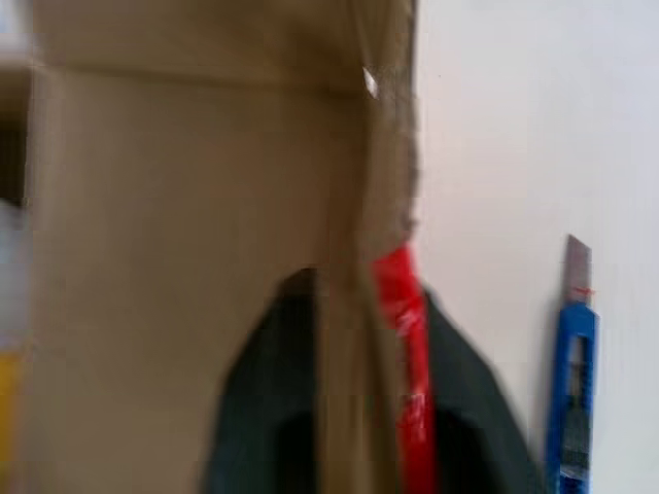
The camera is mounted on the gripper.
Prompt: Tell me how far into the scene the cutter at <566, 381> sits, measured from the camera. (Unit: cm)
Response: 16.7

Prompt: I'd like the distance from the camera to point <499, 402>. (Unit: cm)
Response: 6.1

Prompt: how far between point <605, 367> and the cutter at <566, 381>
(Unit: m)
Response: 0.018

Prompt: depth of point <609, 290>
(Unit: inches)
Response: 6.8

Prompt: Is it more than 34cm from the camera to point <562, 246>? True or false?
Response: False

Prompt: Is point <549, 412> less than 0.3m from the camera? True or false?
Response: True

